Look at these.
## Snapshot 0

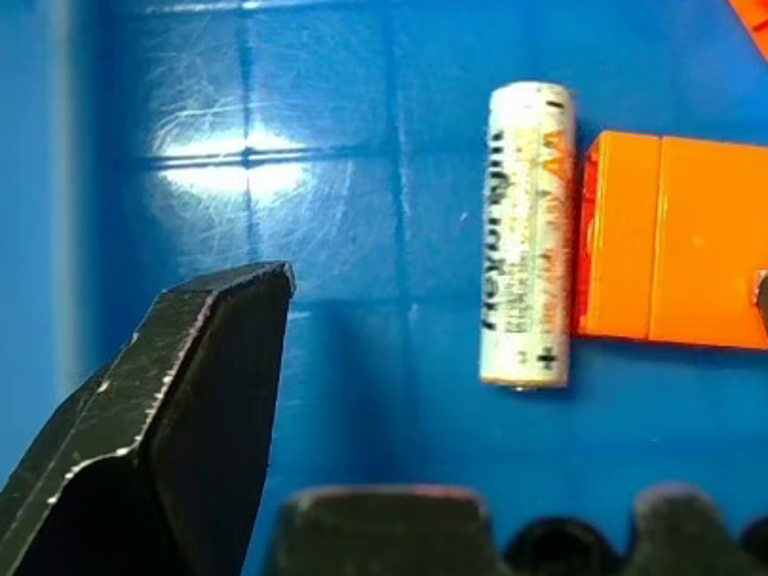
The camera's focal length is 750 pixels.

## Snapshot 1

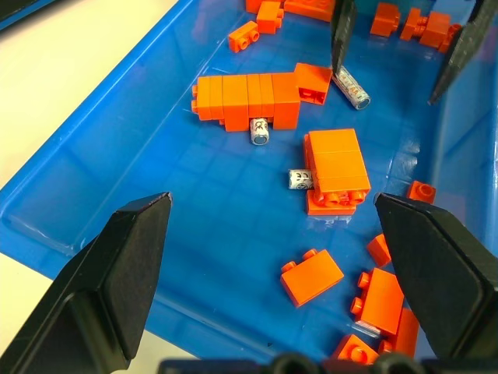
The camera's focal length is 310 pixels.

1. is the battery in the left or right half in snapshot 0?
Right.
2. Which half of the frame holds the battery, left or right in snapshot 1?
Right.
